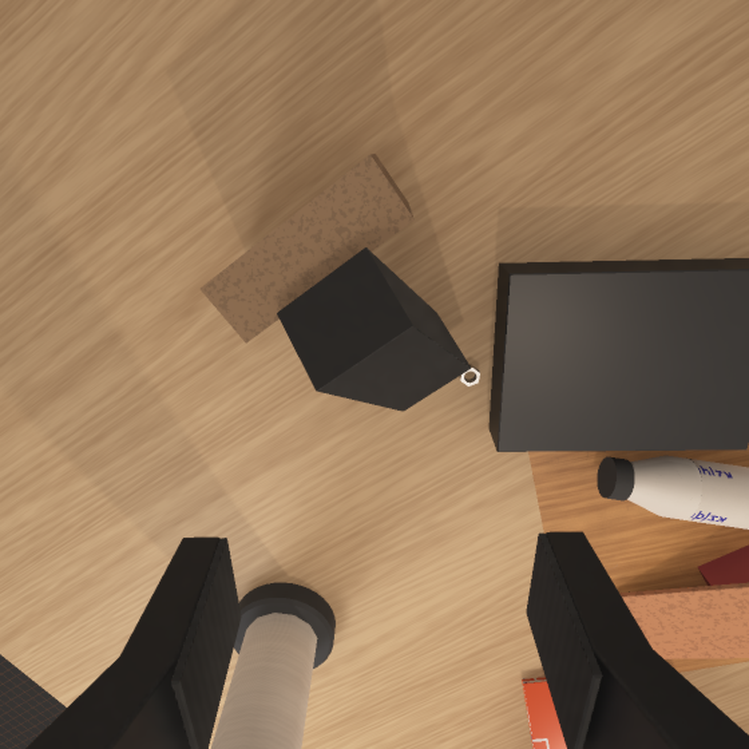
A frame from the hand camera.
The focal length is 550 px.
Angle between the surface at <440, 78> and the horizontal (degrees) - 0 degrees
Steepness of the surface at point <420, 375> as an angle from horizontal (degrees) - 54 degrees
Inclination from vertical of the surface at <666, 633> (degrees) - 67 degrees
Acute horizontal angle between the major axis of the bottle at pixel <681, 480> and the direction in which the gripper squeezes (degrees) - 10 degrees
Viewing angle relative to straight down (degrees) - 22 degrees
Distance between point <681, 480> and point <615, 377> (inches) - 4 inches
